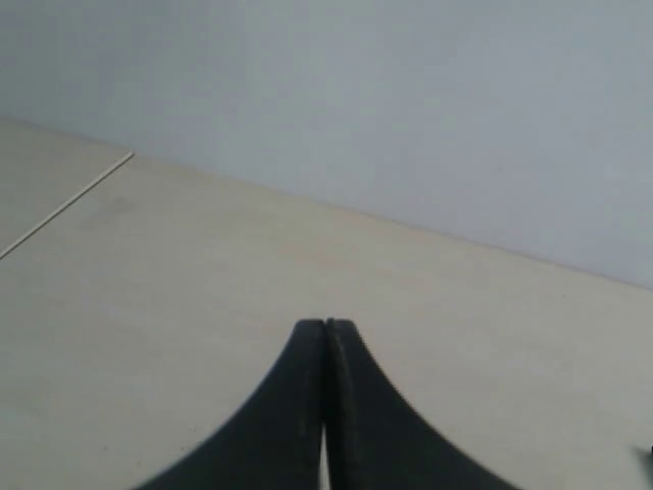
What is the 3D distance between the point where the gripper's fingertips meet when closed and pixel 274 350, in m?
0.38

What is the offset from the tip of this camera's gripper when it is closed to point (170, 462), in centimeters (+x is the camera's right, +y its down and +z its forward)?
(-11.6, 14.7, 25.7)

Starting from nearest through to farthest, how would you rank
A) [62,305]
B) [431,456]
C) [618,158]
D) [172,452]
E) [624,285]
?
[431,456] → [172,452] → [62,305] → [618,158] → [624,285]

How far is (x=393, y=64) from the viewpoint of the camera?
597 millimetres

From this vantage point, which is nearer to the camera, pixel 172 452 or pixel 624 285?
pixel 172 452

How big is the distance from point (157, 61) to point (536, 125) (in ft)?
1.59

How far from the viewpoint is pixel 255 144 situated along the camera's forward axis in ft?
2.32

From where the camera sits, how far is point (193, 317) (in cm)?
50.1

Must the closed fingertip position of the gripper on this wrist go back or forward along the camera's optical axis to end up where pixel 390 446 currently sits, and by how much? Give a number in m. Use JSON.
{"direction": "back", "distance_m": 0.051}

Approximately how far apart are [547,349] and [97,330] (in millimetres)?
469

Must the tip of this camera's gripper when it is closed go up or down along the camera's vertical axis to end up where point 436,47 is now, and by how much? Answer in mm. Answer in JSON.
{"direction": "up", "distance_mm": 231}

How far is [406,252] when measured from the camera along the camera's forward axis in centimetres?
67.2

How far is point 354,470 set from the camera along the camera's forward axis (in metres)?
0.06

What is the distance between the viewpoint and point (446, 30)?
562mm

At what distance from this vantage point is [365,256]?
647 mm

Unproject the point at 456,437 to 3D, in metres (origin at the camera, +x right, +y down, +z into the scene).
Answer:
(0.115, 0.188, 0.443)

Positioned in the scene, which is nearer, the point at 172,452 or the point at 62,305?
the point at 172,452

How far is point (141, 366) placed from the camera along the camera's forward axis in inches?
17.43

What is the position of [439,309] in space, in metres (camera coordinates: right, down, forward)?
(0.133, 0.102, 0.584)

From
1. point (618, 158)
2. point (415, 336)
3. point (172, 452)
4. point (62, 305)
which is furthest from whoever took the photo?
point (618, 158)

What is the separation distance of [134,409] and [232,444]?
38.7 cm

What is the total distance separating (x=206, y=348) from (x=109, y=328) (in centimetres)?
9.2

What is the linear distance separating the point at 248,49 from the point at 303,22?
80 mm

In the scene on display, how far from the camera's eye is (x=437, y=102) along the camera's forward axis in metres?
0.61

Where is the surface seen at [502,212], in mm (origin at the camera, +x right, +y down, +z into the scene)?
(246, -13, 696)

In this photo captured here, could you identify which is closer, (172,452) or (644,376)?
(172,452)

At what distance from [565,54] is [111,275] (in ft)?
1.78
